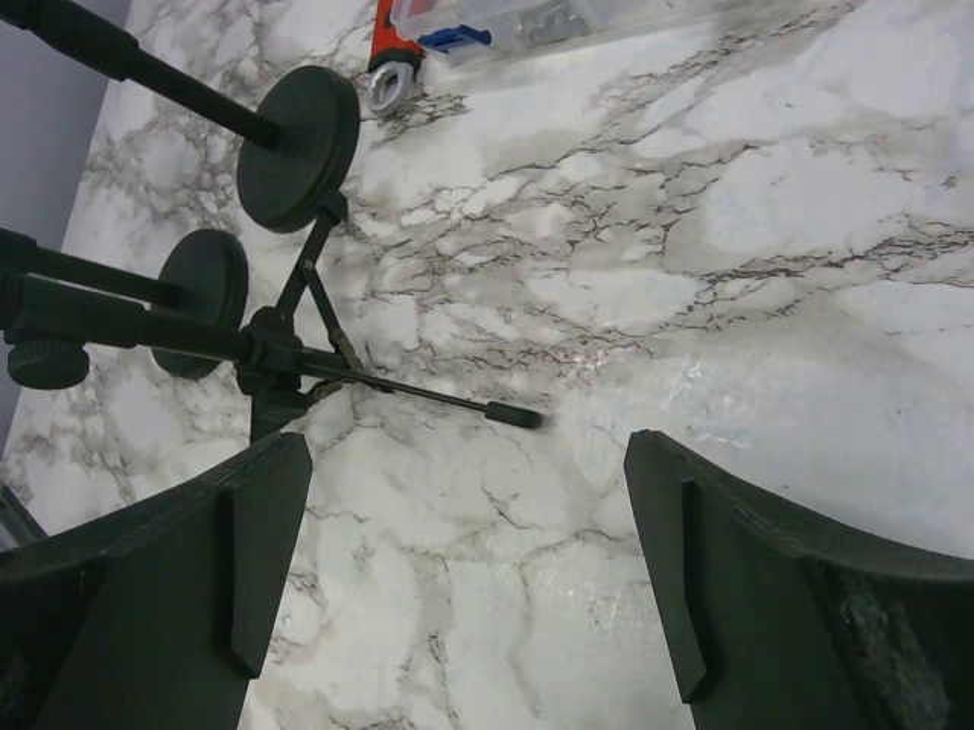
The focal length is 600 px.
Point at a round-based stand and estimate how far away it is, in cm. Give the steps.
Position in the image: (282, 181)
Endpoints: (264, 227), (333, 71)
Apparent size = √((333 − 264)² + (227 − 71)²) = 171 px
True size ≈ 10.5 cm
Depth = focal length × true size / apparent size = 600 × 10.5 / 171 = 36.8 cm
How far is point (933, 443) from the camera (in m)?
0.17
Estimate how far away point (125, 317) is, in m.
0.21
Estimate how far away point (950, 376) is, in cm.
17.3
